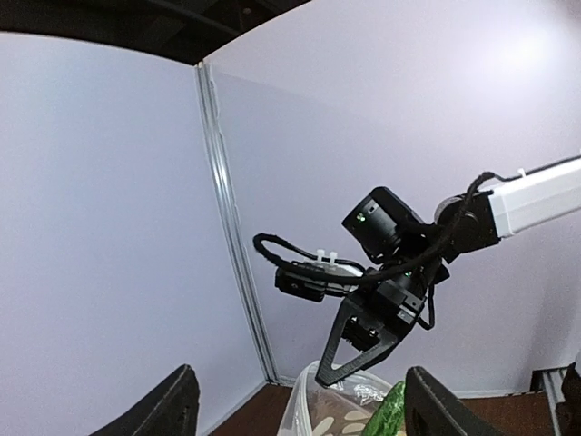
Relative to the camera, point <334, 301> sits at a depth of 70.5 cm.
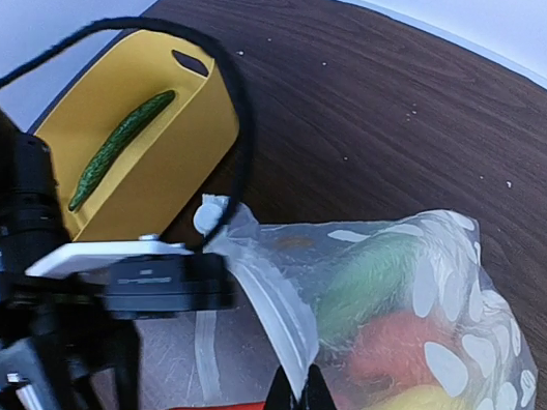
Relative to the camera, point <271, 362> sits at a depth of 31.4 cm.
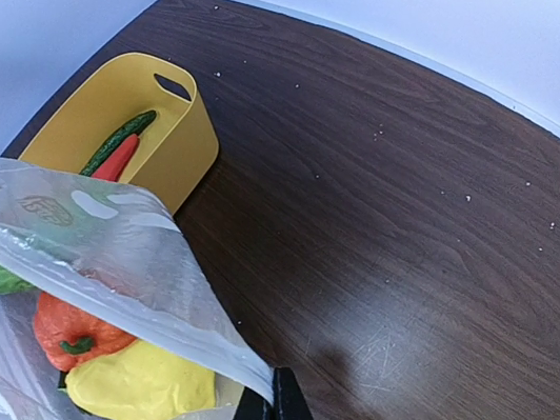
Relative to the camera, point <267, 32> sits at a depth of 56.1 cm.
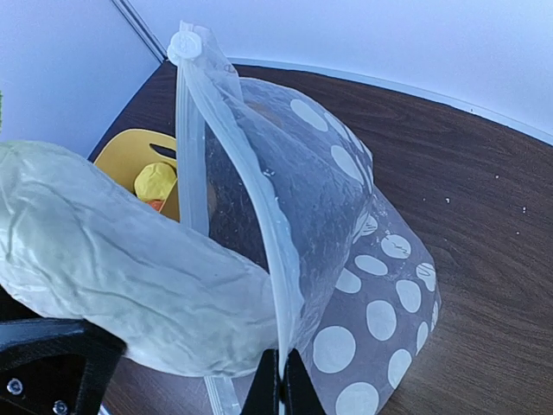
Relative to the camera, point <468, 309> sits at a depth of 27.3 cm.
